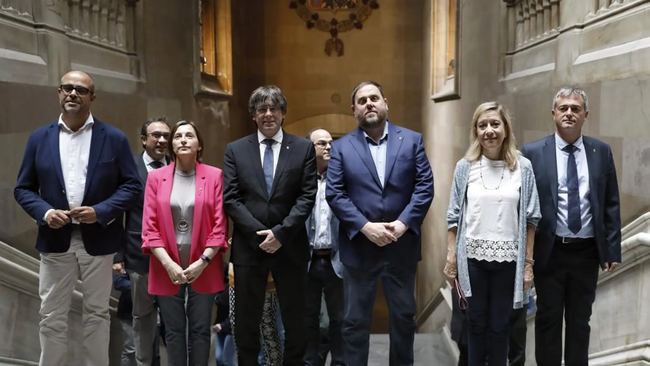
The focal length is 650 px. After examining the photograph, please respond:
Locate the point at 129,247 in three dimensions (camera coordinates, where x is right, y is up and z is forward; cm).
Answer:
(-114, -38, 378)

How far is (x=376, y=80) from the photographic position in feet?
36.2

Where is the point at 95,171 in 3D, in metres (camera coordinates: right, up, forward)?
(-1.18, 0.06, 3.31)

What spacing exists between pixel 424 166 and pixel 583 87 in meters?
1.82

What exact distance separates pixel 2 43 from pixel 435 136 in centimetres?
654

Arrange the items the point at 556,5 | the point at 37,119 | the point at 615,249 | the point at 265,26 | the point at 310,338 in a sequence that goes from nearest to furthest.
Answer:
the point at 615,249 → the point at 310,338 → the point at 37,119 → the point at 556,5 → the point at 265,26

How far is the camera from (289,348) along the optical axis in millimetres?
3400

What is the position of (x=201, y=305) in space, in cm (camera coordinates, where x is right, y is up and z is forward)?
(-64, -64, 336)

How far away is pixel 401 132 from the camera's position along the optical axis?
132 inches

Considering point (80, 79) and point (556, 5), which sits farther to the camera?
point (556, 5)

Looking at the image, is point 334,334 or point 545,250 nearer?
point 545,250

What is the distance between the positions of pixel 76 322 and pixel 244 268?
75.8 inches

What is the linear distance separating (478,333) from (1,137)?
10.5ft

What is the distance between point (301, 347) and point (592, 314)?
6.36 feet

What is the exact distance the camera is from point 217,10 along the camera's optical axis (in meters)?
9.41

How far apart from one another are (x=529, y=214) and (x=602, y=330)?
1.36m

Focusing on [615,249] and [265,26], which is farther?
[265,26]

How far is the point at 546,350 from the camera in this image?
3.34 m

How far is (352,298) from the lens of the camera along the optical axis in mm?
3279

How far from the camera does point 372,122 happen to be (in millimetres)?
3305

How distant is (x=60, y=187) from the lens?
3264 millimetres

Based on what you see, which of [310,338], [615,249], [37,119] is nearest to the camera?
[615,249]

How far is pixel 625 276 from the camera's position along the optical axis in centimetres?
377
